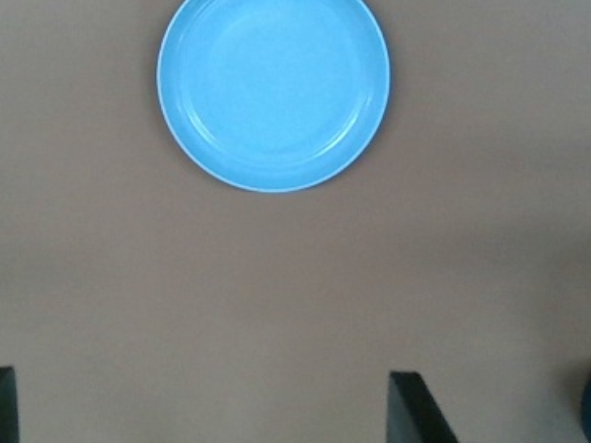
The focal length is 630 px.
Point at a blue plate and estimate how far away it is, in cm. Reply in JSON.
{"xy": [272, 56], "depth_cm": 55.3}
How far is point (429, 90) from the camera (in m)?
0.56
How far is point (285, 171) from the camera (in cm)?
57.1
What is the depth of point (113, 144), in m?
0.59
